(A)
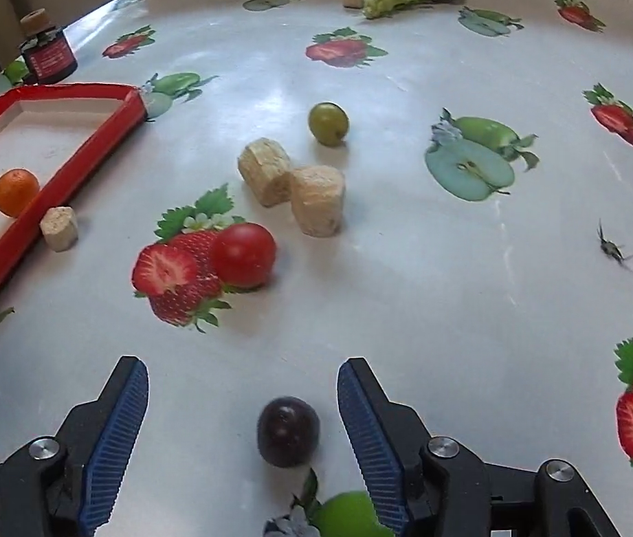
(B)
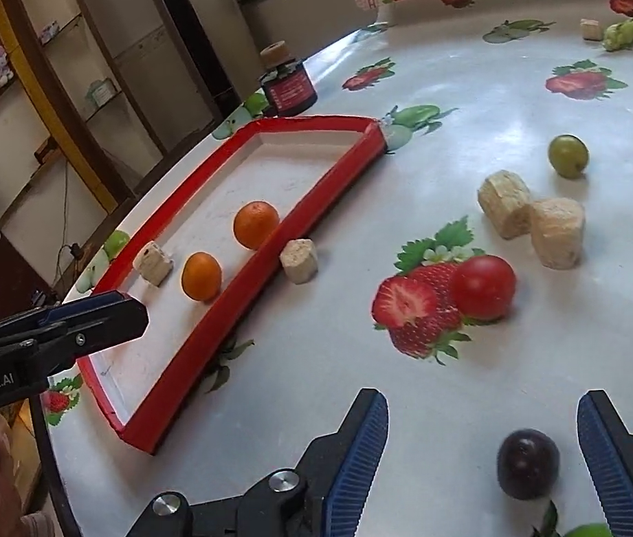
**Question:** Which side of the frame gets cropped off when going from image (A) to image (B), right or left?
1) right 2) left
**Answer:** 1

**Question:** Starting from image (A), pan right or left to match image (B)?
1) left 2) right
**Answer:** 1

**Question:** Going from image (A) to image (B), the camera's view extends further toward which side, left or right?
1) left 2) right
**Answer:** 1

